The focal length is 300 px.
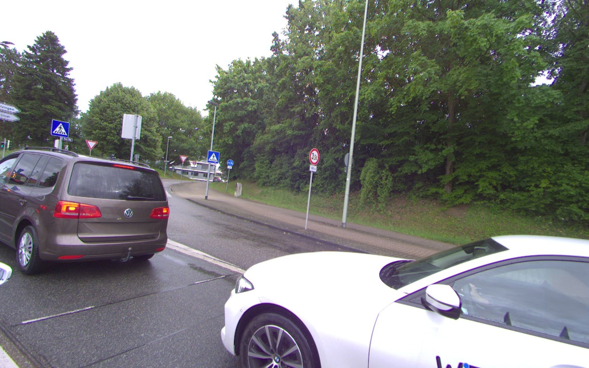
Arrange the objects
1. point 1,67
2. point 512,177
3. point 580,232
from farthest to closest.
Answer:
point 1,67
point 512,177
point 580,232

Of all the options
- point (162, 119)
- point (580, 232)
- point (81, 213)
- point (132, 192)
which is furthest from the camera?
point (162, 119)

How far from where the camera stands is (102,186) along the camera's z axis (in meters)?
4.76

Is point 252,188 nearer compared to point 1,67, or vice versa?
point 252,188

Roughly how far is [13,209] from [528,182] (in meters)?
17.6

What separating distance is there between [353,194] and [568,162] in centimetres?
1053

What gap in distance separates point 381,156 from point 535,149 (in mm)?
7687

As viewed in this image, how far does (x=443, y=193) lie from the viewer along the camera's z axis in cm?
1580

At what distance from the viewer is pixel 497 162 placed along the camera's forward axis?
46.9ft

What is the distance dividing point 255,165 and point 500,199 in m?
22.3

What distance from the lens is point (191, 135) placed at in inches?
3051

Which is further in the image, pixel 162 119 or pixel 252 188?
pixel 162 119

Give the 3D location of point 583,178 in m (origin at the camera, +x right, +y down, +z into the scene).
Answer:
(11.22, -0.50, 11.79)

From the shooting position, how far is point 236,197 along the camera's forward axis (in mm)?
25029

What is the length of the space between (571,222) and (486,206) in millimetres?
3193

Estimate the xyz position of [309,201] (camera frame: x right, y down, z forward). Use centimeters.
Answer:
(92, 62, 2096)

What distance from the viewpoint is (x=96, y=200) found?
154 inches

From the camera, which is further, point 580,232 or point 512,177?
point 512,177

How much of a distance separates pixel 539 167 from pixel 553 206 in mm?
1819

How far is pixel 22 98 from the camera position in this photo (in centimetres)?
4762

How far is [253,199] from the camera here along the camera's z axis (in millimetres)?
23355

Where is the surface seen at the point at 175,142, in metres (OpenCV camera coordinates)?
(-28.15, -11.25, 70.48)

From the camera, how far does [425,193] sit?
16.5 metres
